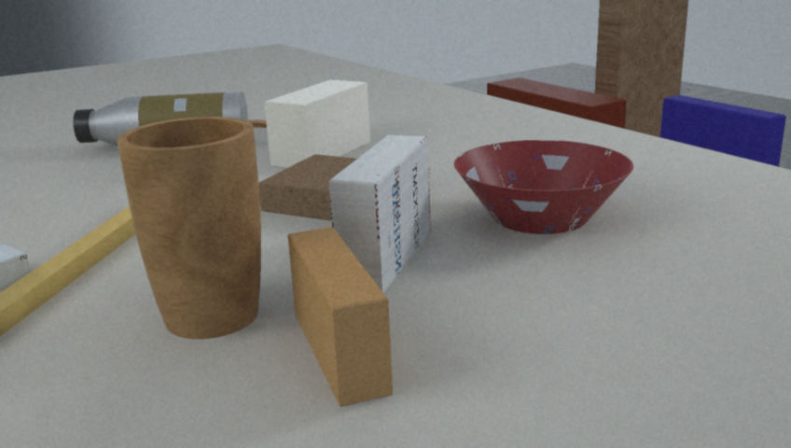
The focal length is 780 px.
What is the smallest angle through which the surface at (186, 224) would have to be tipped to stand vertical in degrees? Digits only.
2
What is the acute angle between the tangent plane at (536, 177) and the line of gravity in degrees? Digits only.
35
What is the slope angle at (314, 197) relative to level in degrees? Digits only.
90
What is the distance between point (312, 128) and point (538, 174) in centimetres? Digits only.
18.8
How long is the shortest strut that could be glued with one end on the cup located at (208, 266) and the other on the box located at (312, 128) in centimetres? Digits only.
21.6
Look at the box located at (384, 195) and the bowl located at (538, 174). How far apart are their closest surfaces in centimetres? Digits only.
1.9
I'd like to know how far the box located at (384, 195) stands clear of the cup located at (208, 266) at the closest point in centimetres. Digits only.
3.6
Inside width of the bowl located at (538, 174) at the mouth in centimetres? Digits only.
10.9
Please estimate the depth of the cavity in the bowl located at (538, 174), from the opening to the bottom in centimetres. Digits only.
3.4
